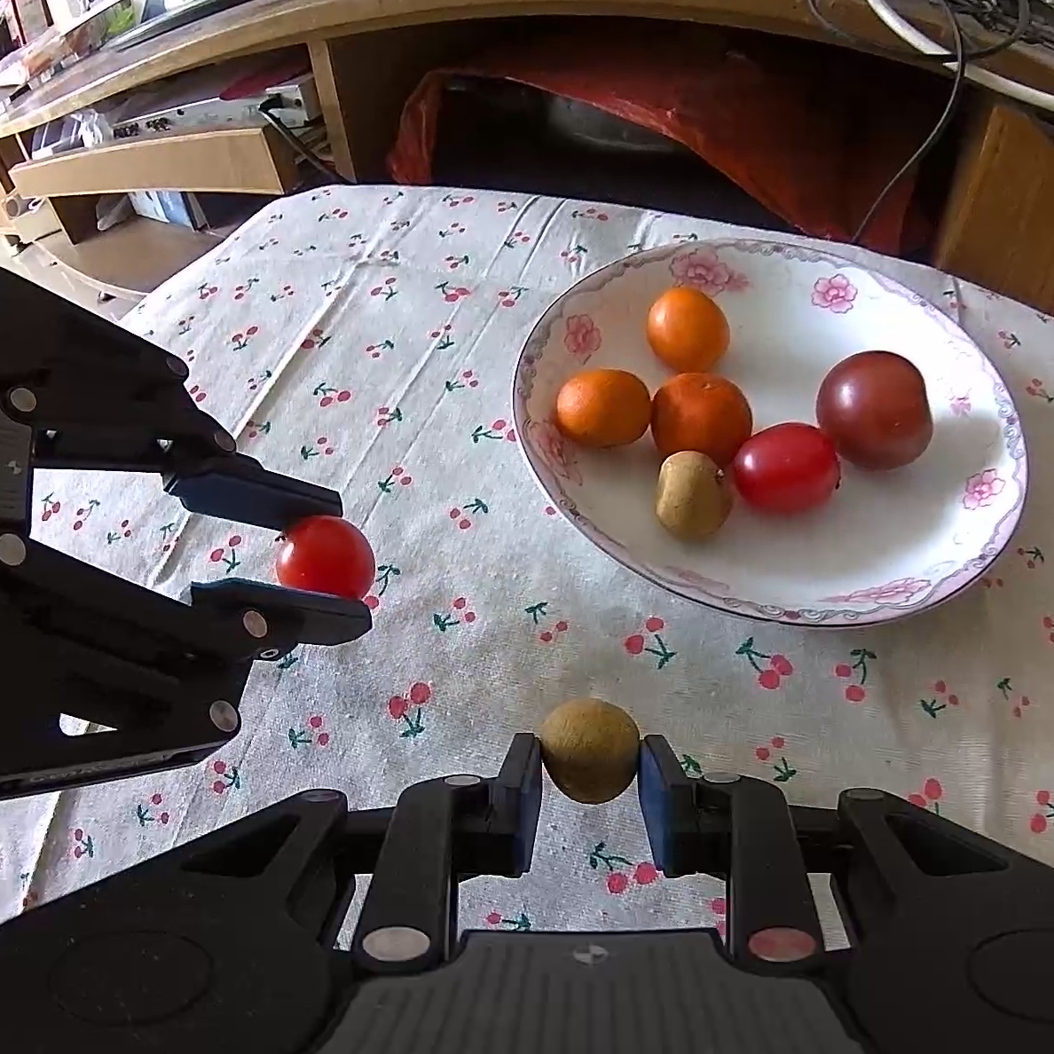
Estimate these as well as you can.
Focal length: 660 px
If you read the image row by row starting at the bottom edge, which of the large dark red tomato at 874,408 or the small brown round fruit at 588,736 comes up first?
The small brown round fruit.
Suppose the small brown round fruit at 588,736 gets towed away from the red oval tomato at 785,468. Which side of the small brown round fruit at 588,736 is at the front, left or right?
Left.
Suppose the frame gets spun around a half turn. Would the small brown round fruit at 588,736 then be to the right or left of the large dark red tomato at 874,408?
Right.
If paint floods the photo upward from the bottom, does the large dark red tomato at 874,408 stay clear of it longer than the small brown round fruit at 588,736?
Yes.
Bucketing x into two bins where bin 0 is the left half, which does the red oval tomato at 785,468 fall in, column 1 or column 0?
Column 1.
